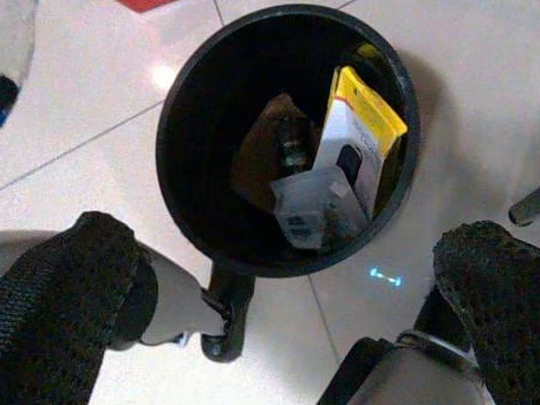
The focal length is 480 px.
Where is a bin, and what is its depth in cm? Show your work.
Position in the image: (287, 39)
Edges: (157, 141), (417, 141)
Size in the image = 417 - 157 = 260 px
Real size ≈ 25.8 cm
Distance from the camera = focal length · real size / size in the image = 480 · 25.8 / 260 = 47.6 cm
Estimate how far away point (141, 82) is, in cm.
76.1
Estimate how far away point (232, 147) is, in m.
0.614
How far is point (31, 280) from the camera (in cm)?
7.3
